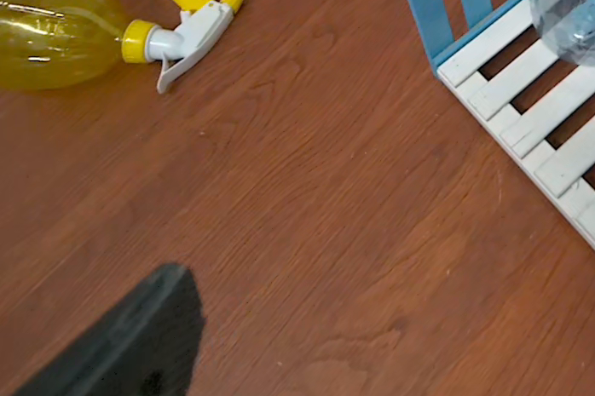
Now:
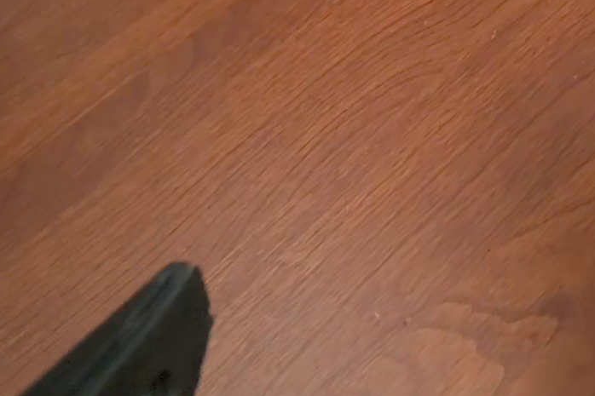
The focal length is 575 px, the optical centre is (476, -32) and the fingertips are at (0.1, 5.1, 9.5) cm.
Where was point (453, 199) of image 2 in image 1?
[329, 271]
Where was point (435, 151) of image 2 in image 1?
[315, 243]
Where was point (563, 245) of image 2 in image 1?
[402, 282]
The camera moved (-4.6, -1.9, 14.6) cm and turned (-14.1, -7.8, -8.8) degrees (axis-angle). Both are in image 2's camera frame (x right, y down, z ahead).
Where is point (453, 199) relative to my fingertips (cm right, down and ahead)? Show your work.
Match in image 1: (329, 271)
Lens distortion: small, but non-square pixels can throw off triangulation
Depth by eye ≈ 22.8 cm
Right of the camera ≈ -0.9 cm
Down from the camera ≈ 8.6 cm
Offset = (right, down, depth) - fingertips = (-0.9, 8.6, 22.8) - (0.1, 5.1, 9.5) = (-1.0, 3.5, 13.3) cm
Between the fingers? no
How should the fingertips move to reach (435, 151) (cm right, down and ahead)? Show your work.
Match in image 1: (315, 243)
Lens distortion: small, but non-square pixels can throw off triangulation
Depth by eye ≈ 23.9 cm
Right of the camera ≈ -1.7 cm
Down from the camera ≈ 7.1 cm
Offset = (right, down, depth) - fingertips = (-1.7, 7.1, 23.9) - (0.1, 5.1, 9.5) = (-1.8, 2.0, 14.4) cm
Between the fingers? no
